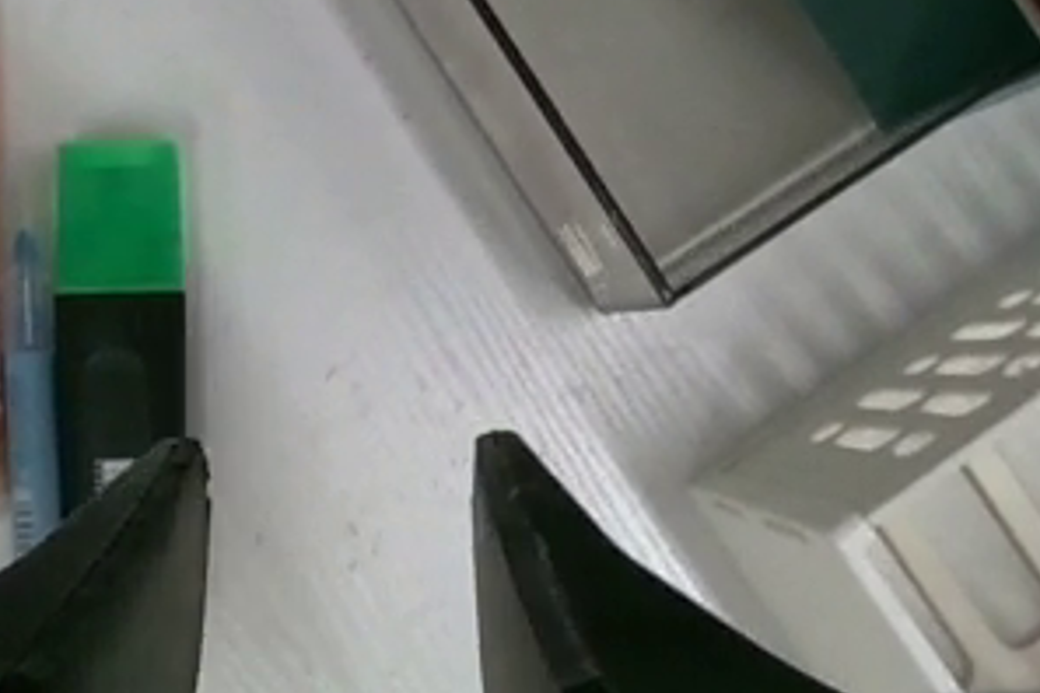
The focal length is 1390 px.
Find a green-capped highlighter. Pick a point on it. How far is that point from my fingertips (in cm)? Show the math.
Where the fingertips would meet: pixel (339, 469), depth ≈ 14.9 cm
Green-capped highlighter: pixel (120, 316), depth ≈ 28.7 cm
Forward = object depth − fingertip depth = 28.7 − 14.9 = 13.8 cm
Right of the fingertips ≈ -5.0 cm
Down from the fingertips ≈ -1.4 cm
Distance = √(forward² + right² + down²) = √(13.8² + (-5.0)² + (-1.4)²) = 14.7 cm
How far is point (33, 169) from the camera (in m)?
0.302
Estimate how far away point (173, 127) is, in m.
0.304
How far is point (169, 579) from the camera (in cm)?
12.2
